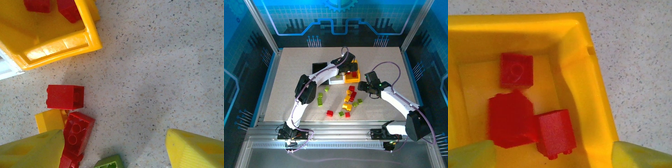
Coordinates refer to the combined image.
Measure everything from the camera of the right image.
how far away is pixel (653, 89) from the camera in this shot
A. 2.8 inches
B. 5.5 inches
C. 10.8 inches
C. 10.8 inches

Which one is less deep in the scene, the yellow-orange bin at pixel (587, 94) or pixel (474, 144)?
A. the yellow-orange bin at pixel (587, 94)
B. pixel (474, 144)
B. pixel (474, 144)

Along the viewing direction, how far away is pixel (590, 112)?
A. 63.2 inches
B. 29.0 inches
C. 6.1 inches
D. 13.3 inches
C. 6.1 inches

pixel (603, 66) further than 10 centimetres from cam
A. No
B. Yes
B. Yes

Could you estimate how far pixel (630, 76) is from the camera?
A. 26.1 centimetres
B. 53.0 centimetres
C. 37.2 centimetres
A. 26.1 centimetres

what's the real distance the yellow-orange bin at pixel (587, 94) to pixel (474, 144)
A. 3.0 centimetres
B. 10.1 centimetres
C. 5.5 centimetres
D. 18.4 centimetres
B. 10.1 centimetres

